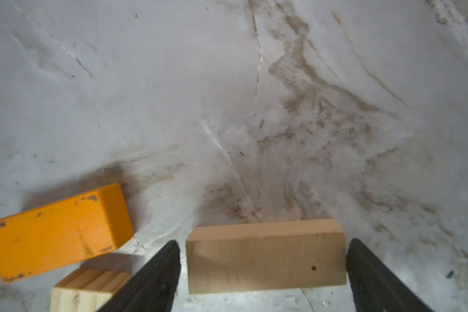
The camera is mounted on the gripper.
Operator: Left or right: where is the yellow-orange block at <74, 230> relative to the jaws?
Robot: Left
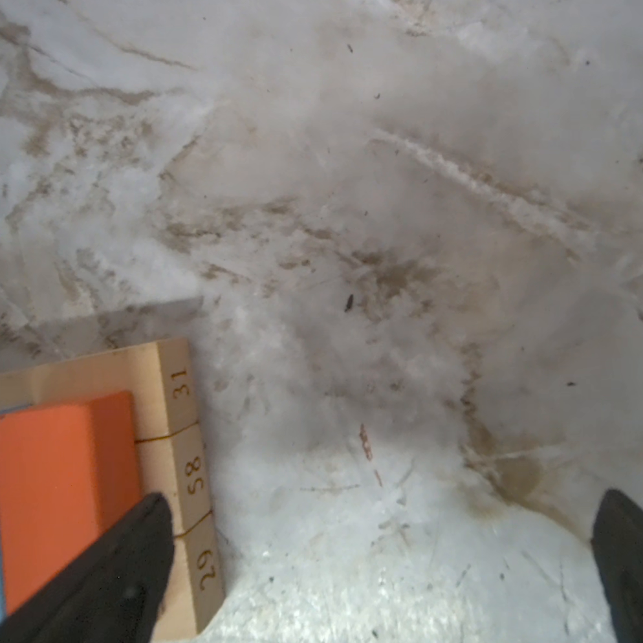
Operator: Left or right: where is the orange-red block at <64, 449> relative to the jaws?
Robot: Left
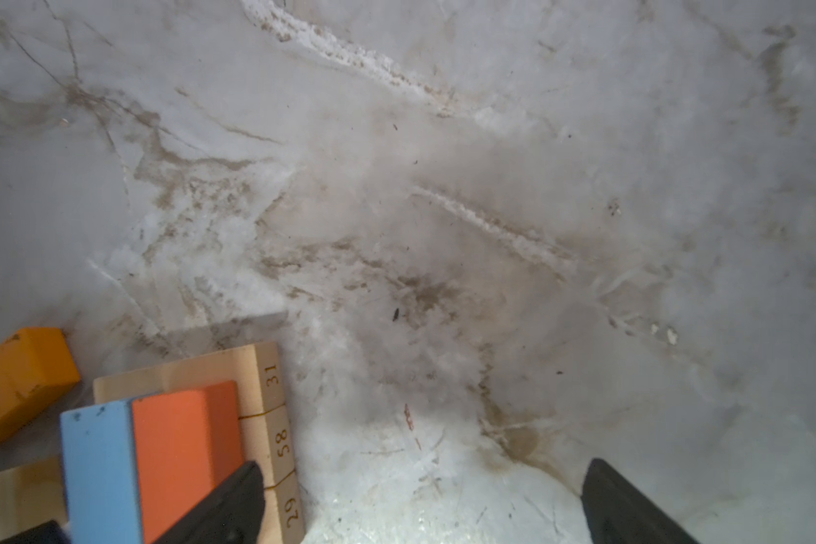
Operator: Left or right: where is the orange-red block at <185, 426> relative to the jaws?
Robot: Left
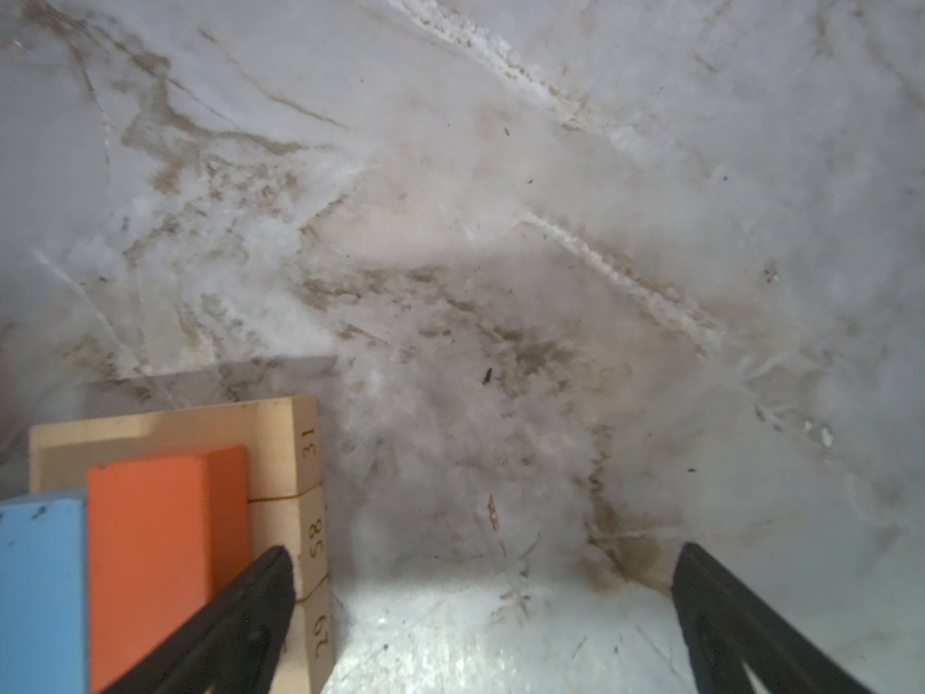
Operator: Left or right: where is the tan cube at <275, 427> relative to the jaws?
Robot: Left
